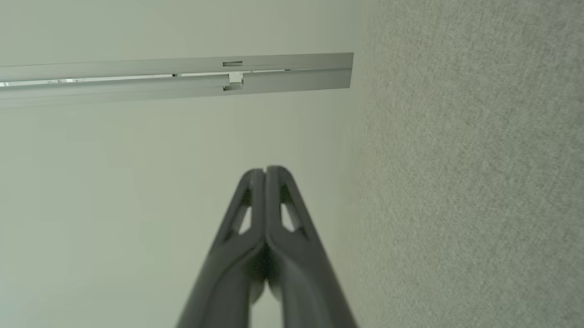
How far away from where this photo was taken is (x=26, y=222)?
0.813m

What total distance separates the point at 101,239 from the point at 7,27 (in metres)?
0.469

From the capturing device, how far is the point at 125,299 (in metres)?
0.977

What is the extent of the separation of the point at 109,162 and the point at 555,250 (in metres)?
0.753

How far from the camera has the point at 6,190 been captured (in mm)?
761

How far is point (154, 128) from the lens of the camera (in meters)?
0.746

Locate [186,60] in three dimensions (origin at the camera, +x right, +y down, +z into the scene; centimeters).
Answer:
(-18.1, -17.7, 68.2)

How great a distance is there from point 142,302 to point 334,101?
2.202 ft

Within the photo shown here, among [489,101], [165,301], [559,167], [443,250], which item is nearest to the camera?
[559,167]

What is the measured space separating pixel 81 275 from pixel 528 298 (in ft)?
3.135

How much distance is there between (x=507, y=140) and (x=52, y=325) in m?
1.139

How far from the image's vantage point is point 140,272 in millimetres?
941

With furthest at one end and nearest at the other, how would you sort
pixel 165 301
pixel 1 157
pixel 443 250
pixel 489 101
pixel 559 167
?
pixel 165 301 → pixel 1 157 → pixel 443 250 → pixel 489 101 → pixel 559 167

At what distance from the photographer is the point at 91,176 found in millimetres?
781

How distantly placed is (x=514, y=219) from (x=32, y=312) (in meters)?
1.113

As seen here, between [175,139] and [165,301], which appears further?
[165,301]

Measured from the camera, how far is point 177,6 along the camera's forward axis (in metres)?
0.654

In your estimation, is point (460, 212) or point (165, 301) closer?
point (460, 212)

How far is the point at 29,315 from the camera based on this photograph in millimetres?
962

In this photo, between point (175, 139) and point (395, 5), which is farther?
point (175, 139)

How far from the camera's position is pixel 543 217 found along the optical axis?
0.179 m

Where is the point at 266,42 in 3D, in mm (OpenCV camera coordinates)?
(-46, -213, 713)

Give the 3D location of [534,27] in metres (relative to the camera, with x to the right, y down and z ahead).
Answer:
(0.099, -0.056, 0.175)
